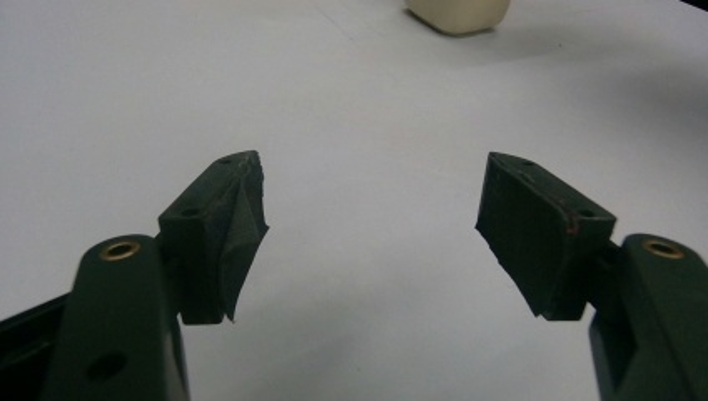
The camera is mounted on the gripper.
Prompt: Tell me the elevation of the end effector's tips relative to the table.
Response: I'd estimate 6.0 centimetres.

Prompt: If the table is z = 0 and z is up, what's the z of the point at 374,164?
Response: It's 0.0 centimetres up.

